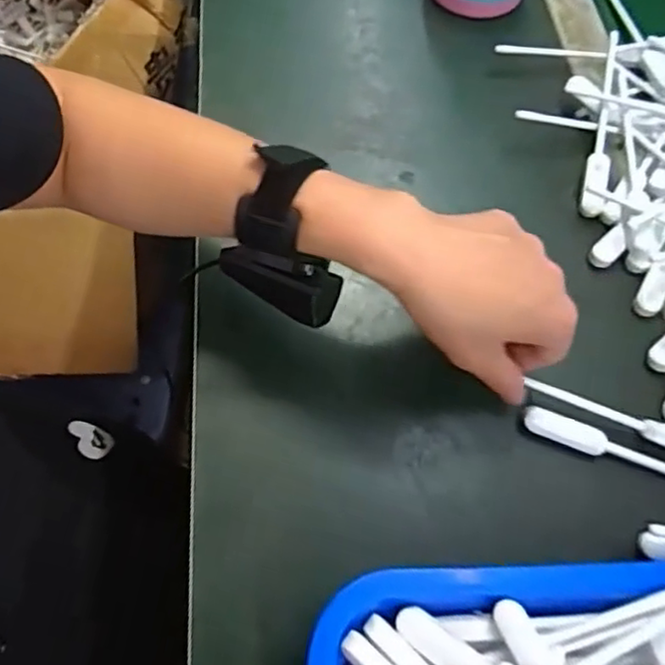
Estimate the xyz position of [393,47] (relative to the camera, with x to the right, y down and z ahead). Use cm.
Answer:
(4.8, -23.7, 51.0)

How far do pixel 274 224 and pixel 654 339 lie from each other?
0.844ft

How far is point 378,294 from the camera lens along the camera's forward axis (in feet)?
1.418

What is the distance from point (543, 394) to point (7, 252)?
53.9 centimetres

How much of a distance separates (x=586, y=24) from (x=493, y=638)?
46.9 cm

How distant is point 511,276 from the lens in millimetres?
337

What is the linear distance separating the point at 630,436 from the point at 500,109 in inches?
9.65

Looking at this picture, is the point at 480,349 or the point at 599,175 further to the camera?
the point at 599,175

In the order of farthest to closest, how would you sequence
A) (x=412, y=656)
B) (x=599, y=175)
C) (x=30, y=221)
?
(x=30, y=221) > (x=599, y=175) > (x=412, y=656)

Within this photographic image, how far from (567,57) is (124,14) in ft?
1.358

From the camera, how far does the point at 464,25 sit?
52.9 cm

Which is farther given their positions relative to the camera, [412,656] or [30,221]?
[30,221]

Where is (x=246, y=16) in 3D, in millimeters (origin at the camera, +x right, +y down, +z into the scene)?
(-74, -274, 509)

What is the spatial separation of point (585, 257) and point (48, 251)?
51.9 centimetres

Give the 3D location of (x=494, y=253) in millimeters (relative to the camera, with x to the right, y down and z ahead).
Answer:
(77, -44, 336)

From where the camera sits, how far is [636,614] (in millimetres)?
347

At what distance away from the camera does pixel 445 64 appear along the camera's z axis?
51.0cm

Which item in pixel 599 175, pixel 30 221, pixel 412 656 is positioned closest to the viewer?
pixel 412 656

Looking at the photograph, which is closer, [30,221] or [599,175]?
[599,175]

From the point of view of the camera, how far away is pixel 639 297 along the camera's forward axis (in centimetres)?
44.7

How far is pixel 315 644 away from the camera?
1.060 feet

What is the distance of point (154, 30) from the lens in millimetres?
611

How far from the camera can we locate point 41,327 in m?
0.692
